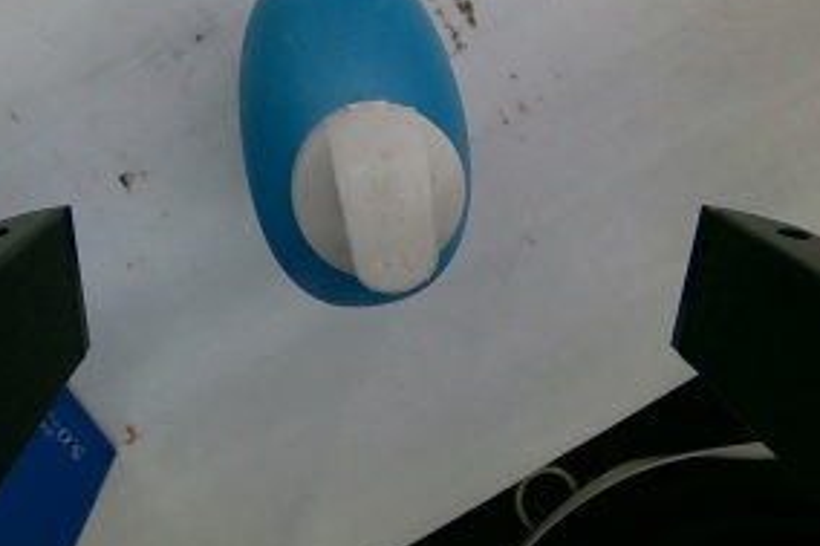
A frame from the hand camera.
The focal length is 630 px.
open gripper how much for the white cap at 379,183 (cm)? 3.3 centimeters.
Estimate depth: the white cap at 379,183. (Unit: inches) 4.3 inches.
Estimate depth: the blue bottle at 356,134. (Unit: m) 0.114 meters.
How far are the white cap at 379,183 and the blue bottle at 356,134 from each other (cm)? 1.2 centimeters.
